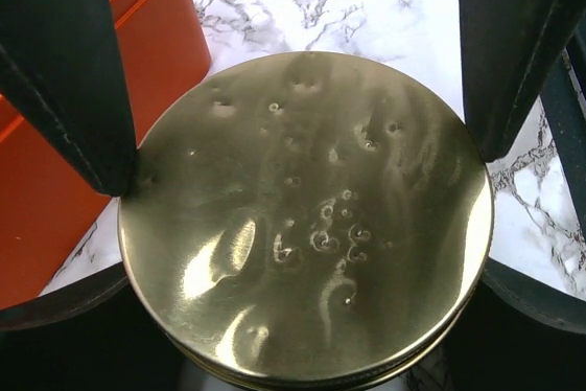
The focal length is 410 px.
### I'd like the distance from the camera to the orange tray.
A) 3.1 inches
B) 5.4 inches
B)

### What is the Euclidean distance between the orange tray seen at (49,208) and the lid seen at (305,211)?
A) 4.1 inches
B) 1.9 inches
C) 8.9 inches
A)

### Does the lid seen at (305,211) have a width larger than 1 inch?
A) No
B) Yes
B)

